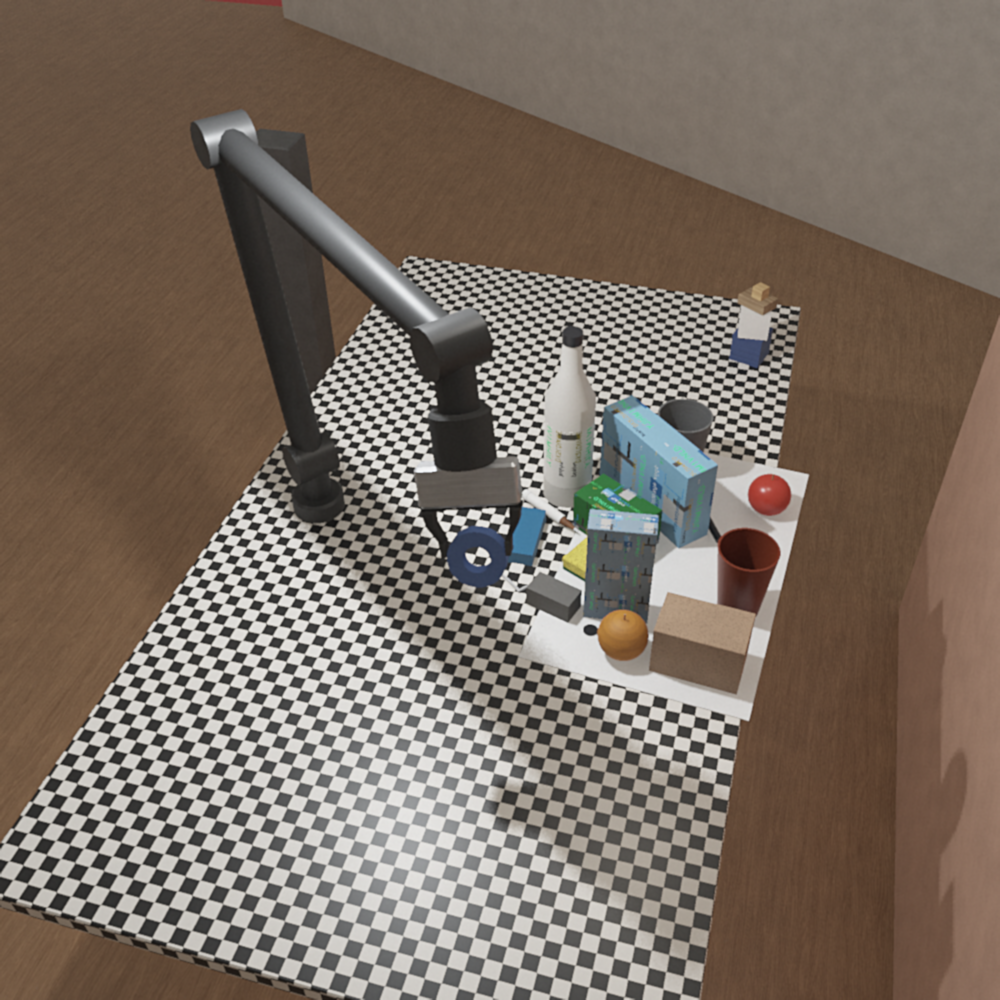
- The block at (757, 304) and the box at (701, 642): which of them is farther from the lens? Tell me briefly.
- Probably the block.
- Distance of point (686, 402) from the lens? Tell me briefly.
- It's about 5.6ft away.
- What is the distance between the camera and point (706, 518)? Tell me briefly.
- Around 5.3ft.
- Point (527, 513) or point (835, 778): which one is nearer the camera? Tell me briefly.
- Point (527, 513) is closest.
